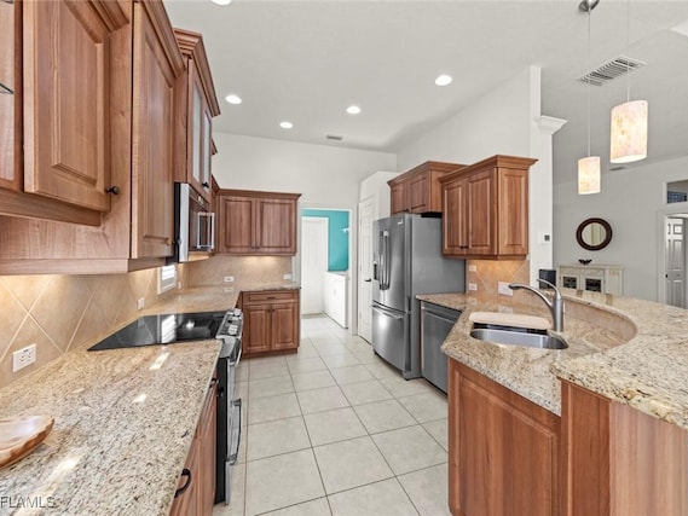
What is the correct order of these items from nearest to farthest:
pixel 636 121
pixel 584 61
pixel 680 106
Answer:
pixel 636 121, pixel 584 61, pixel 680 106

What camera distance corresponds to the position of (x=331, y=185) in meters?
5.44

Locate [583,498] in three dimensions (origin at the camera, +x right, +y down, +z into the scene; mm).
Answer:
(664, 666, 841)

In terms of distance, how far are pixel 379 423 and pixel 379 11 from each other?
3.27 metres

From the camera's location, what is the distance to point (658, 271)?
547 cm

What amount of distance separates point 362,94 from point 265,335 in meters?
3.26

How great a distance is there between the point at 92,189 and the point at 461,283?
352 centimetres

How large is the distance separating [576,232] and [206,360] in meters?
8.26

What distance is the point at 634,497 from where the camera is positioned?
78cm

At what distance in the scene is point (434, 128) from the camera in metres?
4.48

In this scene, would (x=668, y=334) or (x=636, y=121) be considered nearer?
(x=668, y=334)

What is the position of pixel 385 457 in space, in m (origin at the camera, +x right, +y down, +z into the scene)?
(0.30, 1.41, 2.22)

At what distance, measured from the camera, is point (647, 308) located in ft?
5.39

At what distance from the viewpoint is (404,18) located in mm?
2415

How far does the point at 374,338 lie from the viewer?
4.27 m

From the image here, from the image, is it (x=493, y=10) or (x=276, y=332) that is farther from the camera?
(x=276, y=332)

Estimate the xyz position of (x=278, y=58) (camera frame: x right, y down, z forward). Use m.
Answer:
(-0.61, -1.89, 3.03)

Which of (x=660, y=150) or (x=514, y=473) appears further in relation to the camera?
(x=660, y=150)

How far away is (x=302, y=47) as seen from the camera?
2843 millimetres

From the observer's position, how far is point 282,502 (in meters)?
1.85

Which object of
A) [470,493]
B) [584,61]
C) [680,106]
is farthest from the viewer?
[680,106]

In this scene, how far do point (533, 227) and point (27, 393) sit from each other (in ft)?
11.8

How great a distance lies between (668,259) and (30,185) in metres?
8.15
